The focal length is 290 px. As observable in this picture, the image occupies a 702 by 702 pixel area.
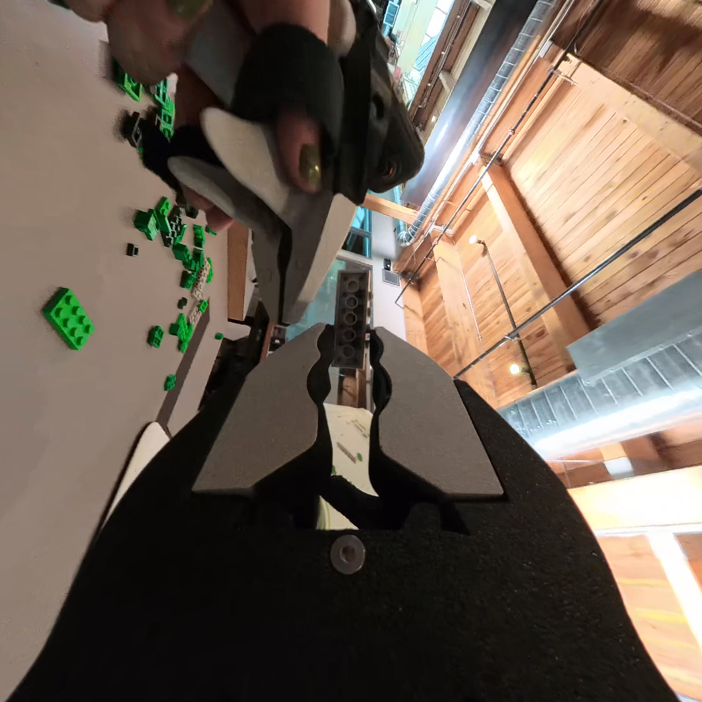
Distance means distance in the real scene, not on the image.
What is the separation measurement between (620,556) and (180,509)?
323.3 cm

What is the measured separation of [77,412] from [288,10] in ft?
0.717

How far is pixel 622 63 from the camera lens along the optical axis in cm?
288.4

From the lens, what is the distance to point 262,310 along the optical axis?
209.0cm

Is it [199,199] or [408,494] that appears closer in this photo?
[408,494]

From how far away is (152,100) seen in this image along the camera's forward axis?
0.179 metres

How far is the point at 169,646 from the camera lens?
0.040 metres

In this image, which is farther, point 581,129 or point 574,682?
point 581,129

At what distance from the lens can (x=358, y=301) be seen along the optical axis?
0.467 ft

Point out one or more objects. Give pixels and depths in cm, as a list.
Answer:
- table (57, 171): 12.4 cm

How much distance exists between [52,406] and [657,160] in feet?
12.804

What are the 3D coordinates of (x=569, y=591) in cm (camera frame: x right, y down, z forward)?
(3.6, 4.0, 4.8)

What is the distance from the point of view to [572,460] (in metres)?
2.474

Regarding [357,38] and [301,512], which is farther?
[301,512]

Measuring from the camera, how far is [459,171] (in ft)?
14.360

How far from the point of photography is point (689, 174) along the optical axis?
2234 mm

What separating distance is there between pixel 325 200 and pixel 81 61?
0.121 metres

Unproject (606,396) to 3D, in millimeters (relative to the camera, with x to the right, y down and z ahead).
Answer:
(1429, 255, 1651)
